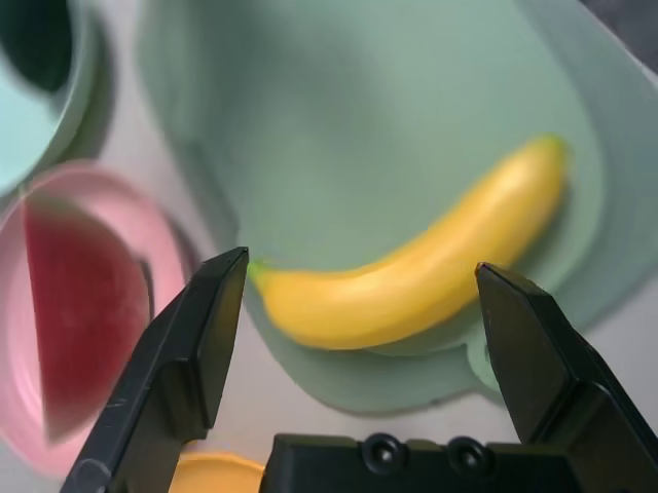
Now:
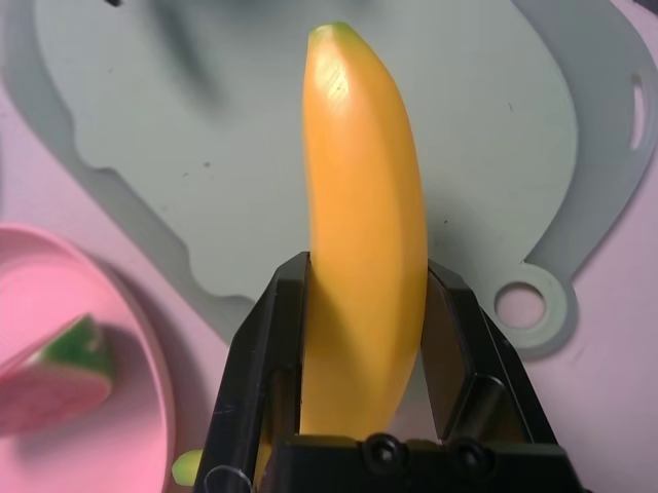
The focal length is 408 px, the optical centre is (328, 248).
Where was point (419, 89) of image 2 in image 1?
[465, 137]
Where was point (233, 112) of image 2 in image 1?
[306, 115]
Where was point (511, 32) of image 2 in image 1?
[559, 107]
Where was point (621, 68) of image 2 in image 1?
[649, 164]
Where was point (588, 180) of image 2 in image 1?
[589, 256]
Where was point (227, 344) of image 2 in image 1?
[245, 305]
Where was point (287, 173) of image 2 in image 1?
[334, 177]
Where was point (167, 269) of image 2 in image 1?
[216, 229]
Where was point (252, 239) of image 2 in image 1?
[290, 225]
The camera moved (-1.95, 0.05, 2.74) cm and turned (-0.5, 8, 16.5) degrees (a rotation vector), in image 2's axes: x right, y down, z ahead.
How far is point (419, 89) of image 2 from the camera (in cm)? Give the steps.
Same point in image 1: (465, 137)
Lens distortion: small
Corrected for the turn = (465, 137) rotated by (0.5, -8, -16.5) degrees = (369, 111)
Disparity in x = 369 - 419 = -50 px
Pixels from centre = 369 - 328 = 41 px
Depth = (focal length × move right - pixels from centre × move ahead) / disparity = (408 × (-1.95) - 41 × 2.74) / (-50) = (-795.6 - 112.34) / (-50) = -907.94 / (-50) = 18.2 cm
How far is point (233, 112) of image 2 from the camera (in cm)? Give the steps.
Same point in image 1: (306, 115)
Lens distortion: small
Corrected for the turn = (306, 115) rotated by (0.5, -8, -16.5) degrees = (210, 128)
Disparity in x = 210 - 233 = -23 px
Pixels from centre = 210 - 328 = -118 px
Depth = (focal length × move right - pixels from centre × move ahead) / disparity = (408 × (-1.95) - (-118) × 2.74) / (-23) = (-795.6 - (-323.32)) / (-23) = -472.28 / (-23) = 20.5 cm
